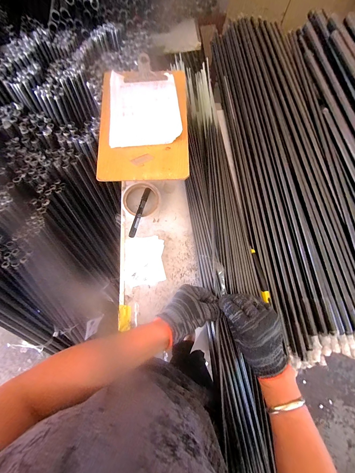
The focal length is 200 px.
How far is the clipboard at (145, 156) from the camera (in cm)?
45.4
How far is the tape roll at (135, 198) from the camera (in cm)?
52.1
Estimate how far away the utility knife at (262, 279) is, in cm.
45.1
